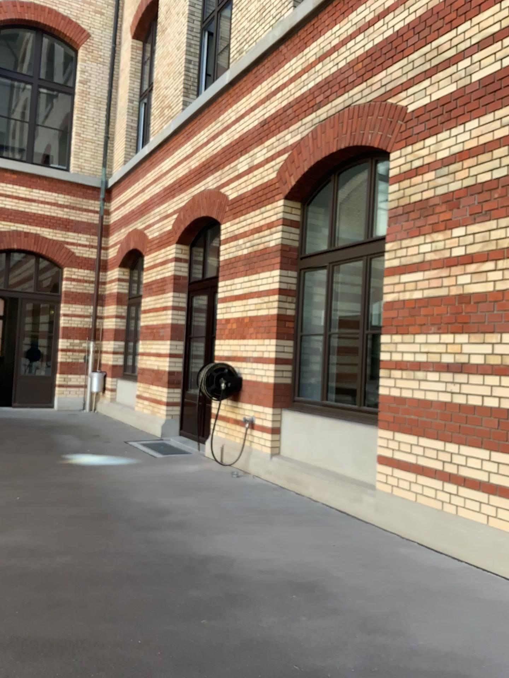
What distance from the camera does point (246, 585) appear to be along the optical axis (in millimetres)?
3389

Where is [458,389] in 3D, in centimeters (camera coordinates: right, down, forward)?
(146, 38, 409)

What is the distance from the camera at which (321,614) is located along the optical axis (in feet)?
9.96

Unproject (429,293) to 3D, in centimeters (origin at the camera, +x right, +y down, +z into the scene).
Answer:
(134, -33, 439)

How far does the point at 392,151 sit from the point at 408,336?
161 centimetres

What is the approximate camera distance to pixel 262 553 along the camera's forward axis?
393 centimetres

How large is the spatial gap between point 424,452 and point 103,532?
2474 millimetres

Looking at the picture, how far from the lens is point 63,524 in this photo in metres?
4.36

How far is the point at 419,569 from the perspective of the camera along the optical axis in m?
3.69

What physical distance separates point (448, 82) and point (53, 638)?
4497mm

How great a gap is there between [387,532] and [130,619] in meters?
2.29

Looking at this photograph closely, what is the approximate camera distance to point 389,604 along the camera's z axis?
3.18 meters

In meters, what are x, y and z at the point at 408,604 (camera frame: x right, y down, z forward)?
(0.85, 1.49, 3.18)

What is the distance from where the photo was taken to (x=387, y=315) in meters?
4.80

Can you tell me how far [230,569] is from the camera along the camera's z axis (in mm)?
3621

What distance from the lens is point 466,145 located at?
4152 millimetres
